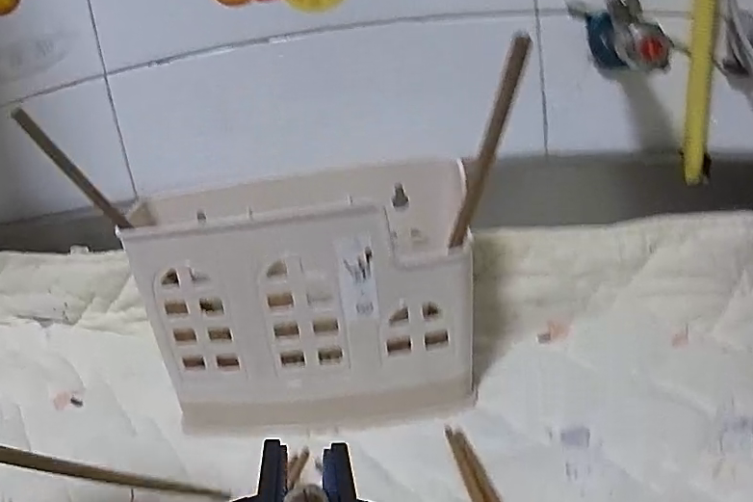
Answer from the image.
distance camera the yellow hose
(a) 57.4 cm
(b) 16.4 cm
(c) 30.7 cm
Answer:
(c) 30.7 cm
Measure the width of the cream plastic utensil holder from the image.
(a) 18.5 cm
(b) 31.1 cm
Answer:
(a) 18.5 cm
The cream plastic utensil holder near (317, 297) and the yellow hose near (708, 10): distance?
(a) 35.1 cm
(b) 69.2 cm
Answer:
(a) 35.1 cm
